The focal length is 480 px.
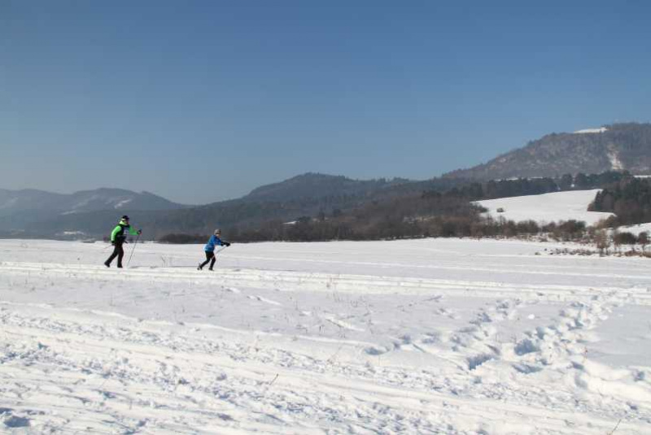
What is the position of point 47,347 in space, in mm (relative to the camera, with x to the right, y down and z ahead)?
(-4715, 2209, 8078)

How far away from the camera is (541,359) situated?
7.63 metres

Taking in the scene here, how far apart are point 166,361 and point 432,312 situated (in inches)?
246

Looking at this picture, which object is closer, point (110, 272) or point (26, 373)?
point (26, 373)

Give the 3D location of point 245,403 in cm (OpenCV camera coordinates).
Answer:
(-99, 230, 588)

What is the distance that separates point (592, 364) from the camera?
7.22 metres

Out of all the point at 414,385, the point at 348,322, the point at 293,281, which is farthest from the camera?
the point at 293,281

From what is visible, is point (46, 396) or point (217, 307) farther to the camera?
point (217, 307)

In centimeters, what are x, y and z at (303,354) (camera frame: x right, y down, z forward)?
(-35, 223, 771)

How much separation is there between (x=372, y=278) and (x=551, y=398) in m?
10.9

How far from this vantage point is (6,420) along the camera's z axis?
5227 millimetres

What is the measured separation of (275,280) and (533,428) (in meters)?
11.4

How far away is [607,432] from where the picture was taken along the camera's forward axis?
17.0ft

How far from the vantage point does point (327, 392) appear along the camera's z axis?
6.26 m

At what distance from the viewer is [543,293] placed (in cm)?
1423

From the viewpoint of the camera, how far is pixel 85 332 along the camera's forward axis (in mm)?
8859

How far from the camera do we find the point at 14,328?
29.7 ft

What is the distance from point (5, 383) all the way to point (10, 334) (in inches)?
110

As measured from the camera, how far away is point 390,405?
590 cm

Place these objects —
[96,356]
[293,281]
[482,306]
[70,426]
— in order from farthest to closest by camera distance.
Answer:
[293,281], [482,306], [96,356], [70,426]

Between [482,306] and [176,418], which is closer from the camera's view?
[176,418]

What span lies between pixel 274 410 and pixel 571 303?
32.5ft

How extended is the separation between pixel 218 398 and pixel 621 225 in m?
71.8
